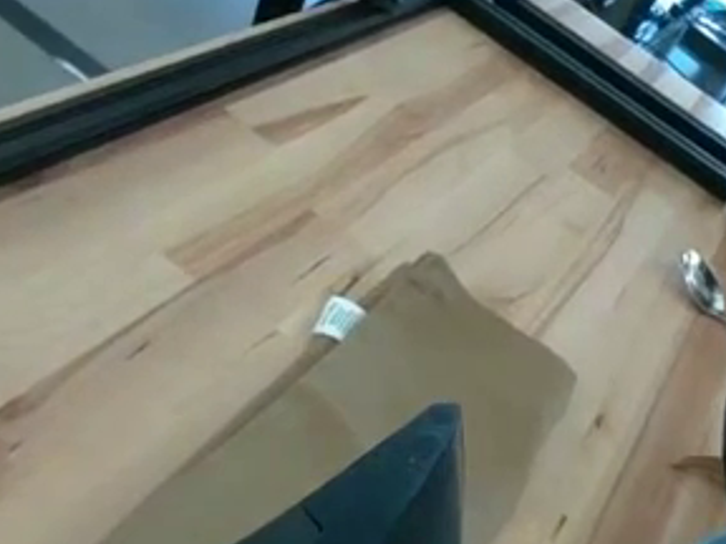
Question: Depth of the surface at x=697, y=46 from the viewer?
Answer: ~308.1 cm.

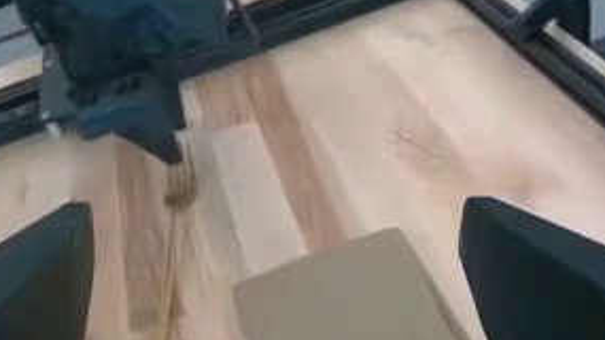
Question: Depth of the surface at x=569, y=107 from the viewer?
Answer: ~53.3 cm.

